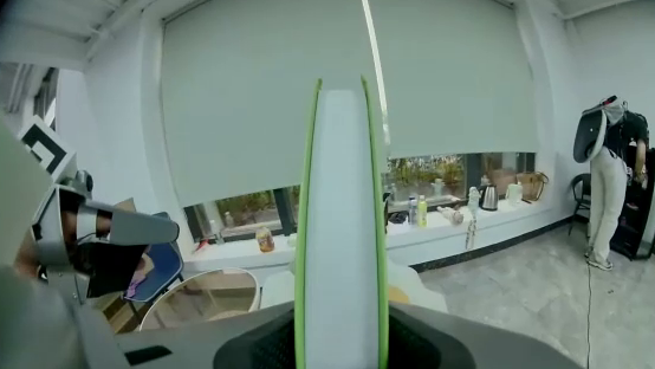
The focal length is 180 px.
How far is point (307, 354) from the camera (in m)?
0.067
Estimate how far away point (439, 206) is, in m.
1.489
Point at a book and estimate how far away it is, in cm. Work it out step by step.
Position in the image: (342, 263)
Endpoints: (296, 288), (386, 288)
Span in the image = 386 - 296 = 90 px
Real span ≈ 3.9 cm
Distance from the camera = focal length * real span / span in the image = 180 * 3.9 / 90 = 7.8 cm
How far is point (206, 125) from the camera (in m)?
1.067
